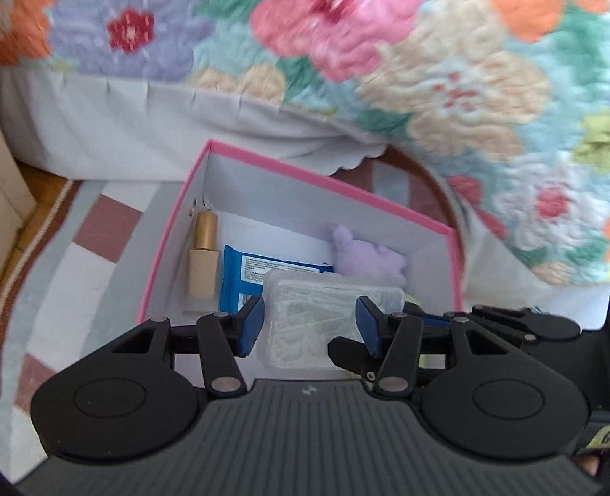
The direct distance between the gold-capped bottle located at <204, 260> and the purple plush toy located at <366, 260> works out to 176 millimeters.
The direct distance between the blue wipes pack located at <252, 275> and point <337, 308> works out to 143 millimeters.
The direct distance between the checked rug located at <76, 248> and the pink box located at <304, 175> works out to 258 millimeters.
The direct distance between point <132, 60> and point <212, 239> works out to 202 millimeters.
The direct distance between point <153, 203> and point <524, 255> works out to 453 millimeters.
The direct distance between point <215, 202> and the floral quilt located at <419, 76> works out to 245 millimeters.
